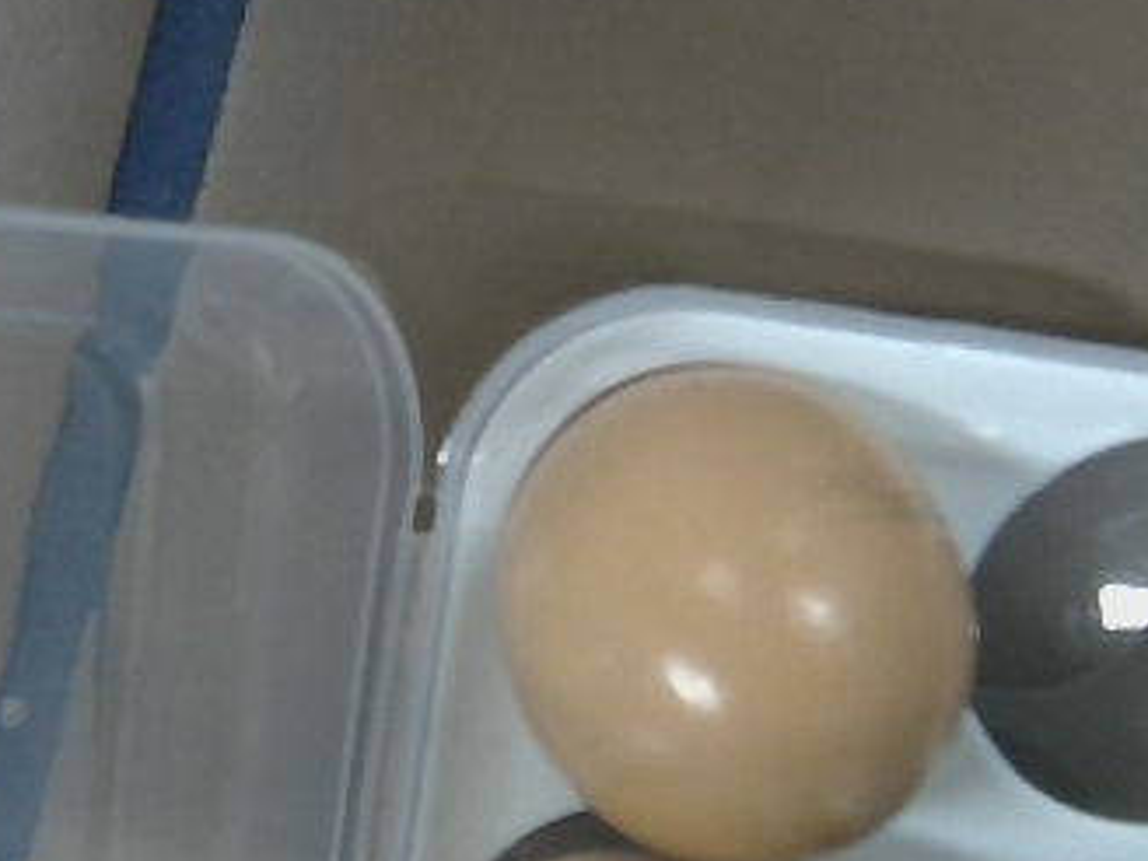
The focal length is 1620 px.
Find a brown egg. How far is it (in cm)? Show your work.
Pixel: (740, 621)
Edge pixels: (592, 404), (872, 824)
Size in the image = √((872 - 592)² + (824 - 404)²) = 505 px
True size ≈ 4.2 cm
Distance = focal length · true size / size in the image = 1620 · 4.2 / 505 = 13.5 cm
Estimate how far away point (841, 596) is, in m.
0.125
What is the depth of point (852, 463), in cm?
13.2
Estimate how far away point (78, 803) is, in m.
0.192
